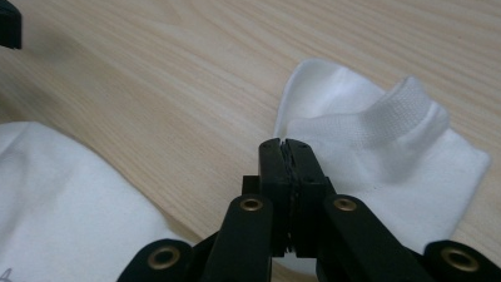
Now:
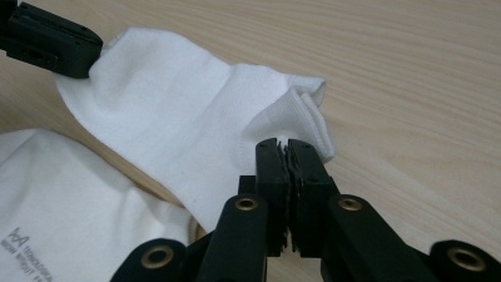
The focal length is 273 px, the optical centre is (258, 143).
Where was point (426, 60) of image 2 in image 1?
out of view
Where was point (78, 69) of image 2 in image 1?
moved
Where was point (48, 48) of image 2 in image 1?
moved
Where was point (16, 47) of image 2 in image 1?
moved
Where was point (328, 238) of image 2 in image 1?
on the gripper
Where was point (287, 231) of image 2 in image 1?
on the gripper
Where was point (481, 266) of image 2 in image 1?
on the gripper
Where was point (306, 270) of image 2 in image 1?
out of view
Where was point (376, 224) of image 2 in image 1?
on the gripper
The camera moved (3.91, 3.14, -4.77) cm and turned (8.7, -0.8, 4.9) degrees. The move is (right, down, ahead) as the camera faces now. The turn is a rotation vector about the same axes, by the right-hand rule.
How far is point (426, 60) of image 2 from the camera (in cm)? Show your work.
In image 1: out of view, so can't triangulate
Depth by eye: about 20.4 cm
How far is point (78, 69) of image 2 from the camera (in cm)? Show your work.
In image 1: it moved, so can't triangulate
Depth by eye: about 15.4 cm
